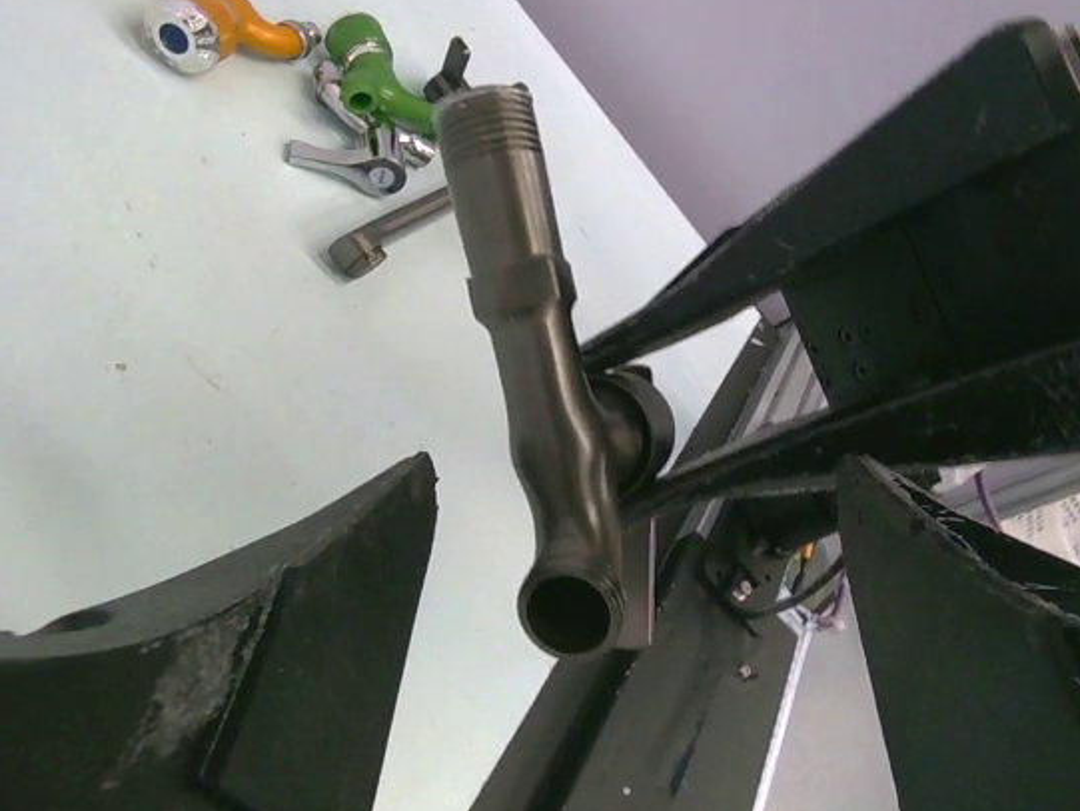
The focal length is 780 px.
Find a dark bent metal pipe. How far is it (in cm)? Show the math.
Pixel: (486, 124)
Edges: (488, 86), (587, 653)
Size in pixels = √((587 - 488)² + (653 - 86)²) = 576 px
Physical size ≈ 10.8 cm
Depth = focal length × physical size / size in pixels = 780 × 10.8 / 576 = 14.6 cm
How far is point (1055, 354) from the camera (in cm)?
13.8
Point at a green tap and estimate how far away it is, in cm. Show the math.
Pixel: (358, 44)
Edges: (335, 22), (401, 126)
Size in pixels = √((401 - 335)² + (126 - 22)²) = 123 px
Physical size ≈ 7.7 cm
Depth = focal length × physical size / size in pixels = 780 × 7.7 / 123 = 48.8 cm
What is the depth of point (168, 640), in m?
0.07
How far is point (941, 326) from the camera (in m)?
0.17
